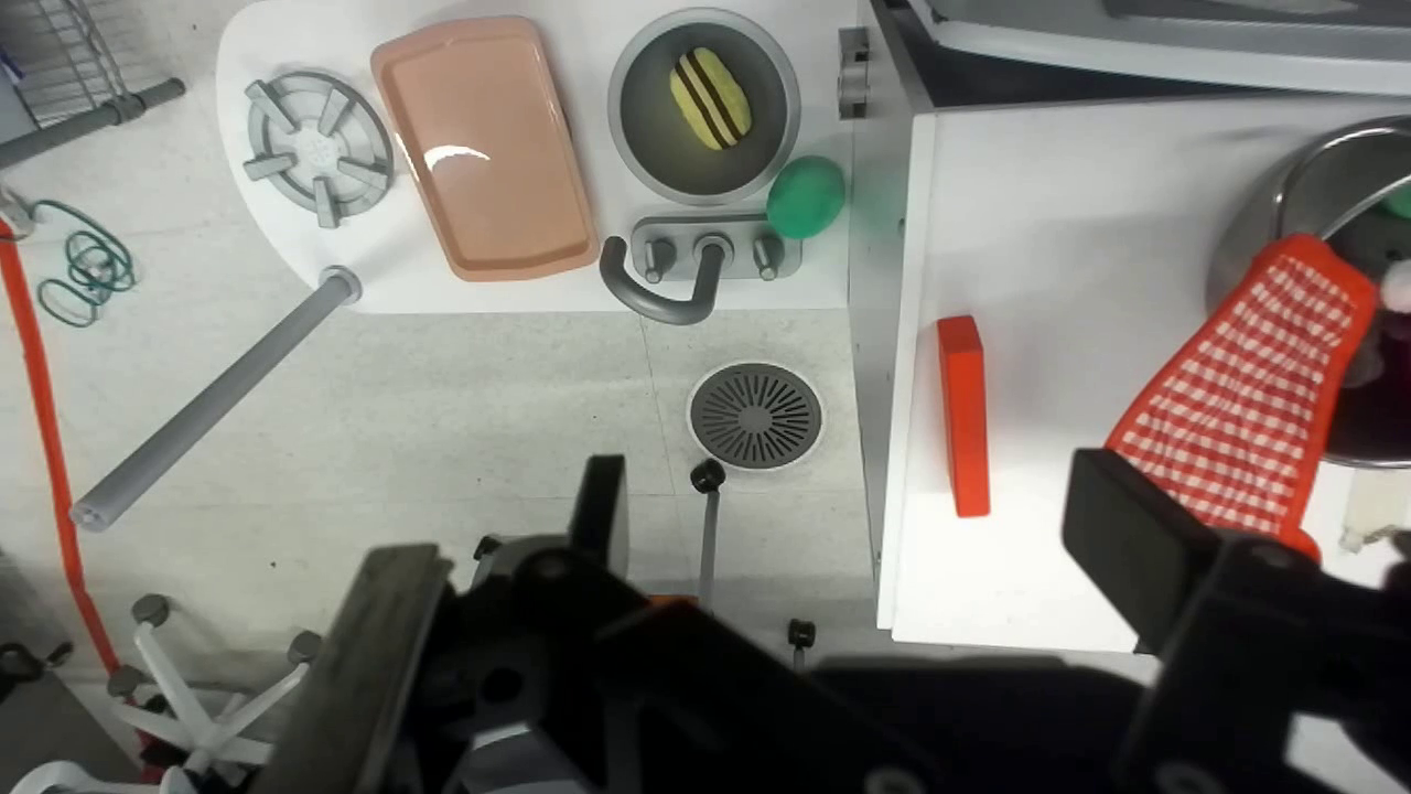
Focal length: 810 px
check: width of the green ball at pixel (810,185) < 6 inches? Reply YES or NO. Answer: YES
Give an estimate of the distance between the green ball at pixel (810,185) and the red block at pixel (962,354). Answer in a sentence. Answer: The vector from the green ball at pixel (810,185) to the red block at pixel (962,354) has a length of 367 millimeters.
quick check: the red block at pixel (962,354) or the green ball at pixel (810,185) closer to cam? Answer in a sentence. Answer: Of the red block at pixel (962,354) and the green ball at pixel (810,185), nearest the camera position is the red block.
